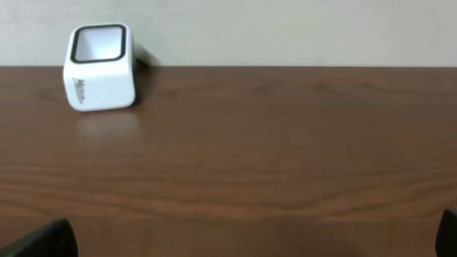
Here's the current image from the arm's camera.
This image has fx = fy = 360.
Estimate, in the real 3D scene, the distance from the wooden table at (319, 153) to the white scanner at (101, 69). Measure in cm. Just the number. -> 28.9
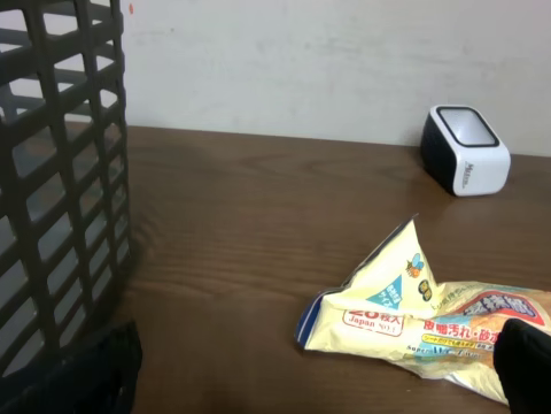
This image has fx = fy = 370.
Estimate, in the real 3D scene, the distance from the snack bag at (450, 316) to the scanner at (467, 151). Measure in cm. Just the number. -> 28.9
